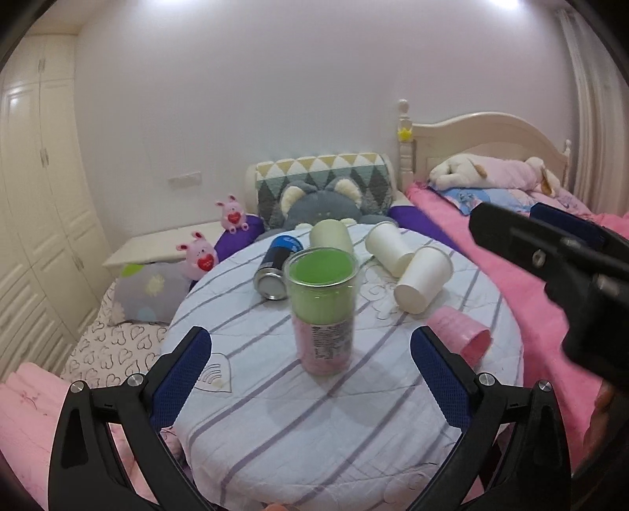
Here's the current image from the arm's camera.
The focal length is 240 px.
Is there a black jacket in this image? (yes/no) No.
Where in the image can you see a pale green cup? (330, 235)
Does the photo show a blue can? (yes/no) Yes.
How much is the distance from the spot at pixel (114, 318) to the pink cup at pixel (460, 338)? Round it. 138 cm.
